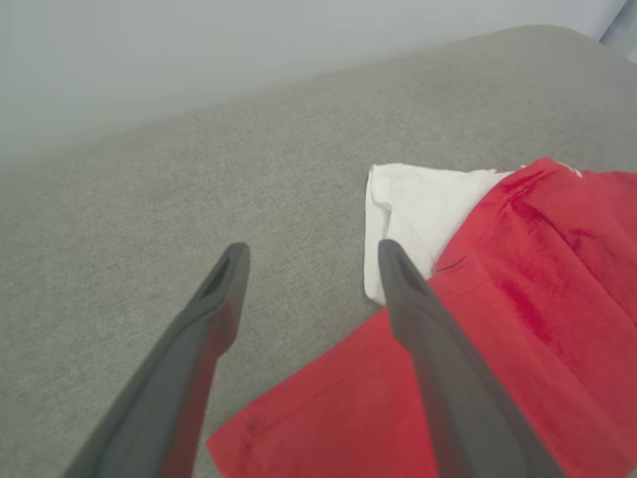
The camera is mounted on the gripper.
Which one is closer up, the point at (x=322, y=344) or the point at (x=123, y=236)?
Answer:
The point at (x=322, y=344)
Estimate how far from the lens the point at (x=606, y=450) is.
Answer:
154 millimetres
Using depth, how far is the point at (x=322, y=344) from the point at (x=606, y=450)?
Answer:
156 millimetres
